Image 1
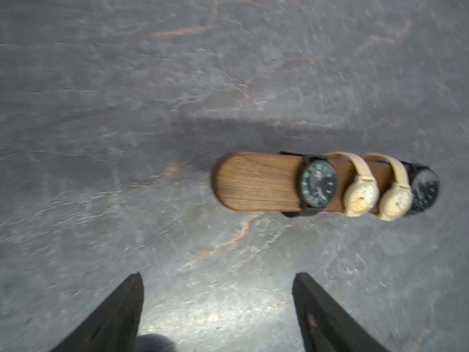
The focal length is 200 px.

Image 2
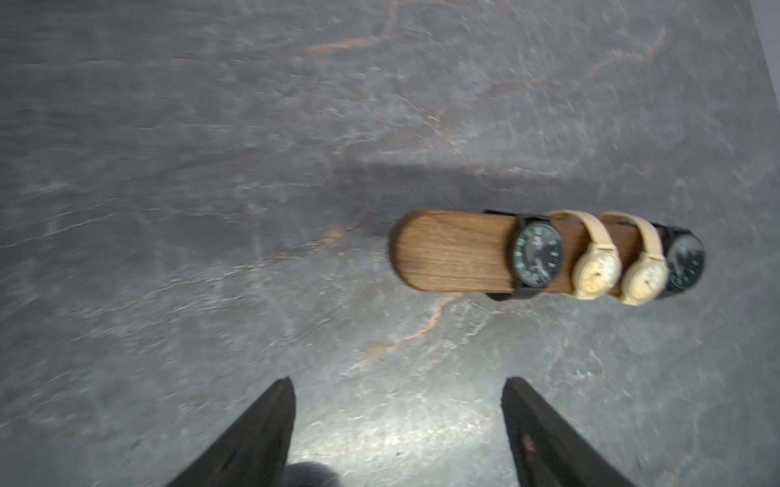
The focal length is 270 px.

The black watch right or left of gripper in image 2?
Right
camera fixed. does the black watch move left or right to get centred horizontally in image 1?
Left
